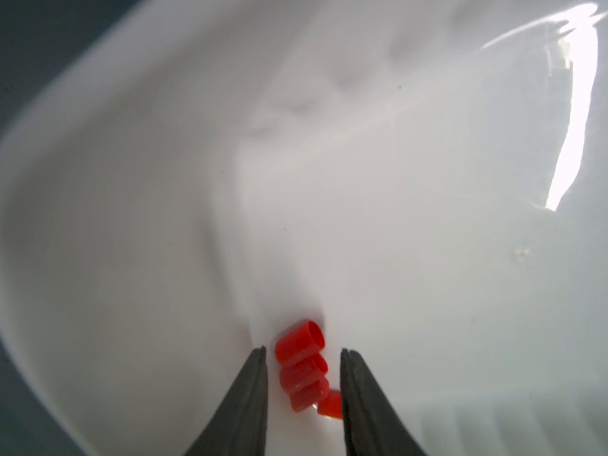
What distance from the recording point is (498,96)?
73 mm

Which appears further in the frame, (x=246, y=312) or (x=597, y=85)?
(x=246, y=312)

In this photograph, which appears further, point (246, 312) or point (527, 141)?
point (246, 312)

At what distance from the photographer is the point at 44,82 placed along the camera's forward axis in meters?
0.100

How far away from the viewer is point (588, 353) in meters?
0.091

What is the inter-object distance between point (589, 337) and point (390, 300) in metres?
0.070

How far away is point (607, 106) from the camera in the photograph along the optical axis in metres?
0.069

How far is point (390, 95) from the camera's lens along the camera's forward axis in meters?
0.077

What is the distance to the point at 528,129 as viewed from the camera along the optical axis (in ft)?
0.243

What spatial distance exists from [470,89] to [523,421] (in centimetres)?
12.5

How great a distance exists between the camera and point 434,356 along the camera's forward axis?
0.107 m

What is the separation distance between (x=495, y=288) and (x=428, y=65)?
7.7 cm

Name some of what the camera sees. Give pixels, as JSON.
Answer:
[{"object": "storage box", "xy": [103, 197]}]

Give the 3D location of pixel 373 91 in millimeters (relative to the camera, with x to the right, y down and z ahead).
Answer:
(21, -40, 77)

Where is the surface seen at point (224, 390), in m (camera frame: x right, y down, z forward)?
(-0.044, 0.083, 0.142)

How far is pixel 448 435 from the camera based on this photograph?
0.379 ft

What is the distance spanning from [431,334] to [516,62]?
9.2 centimetres
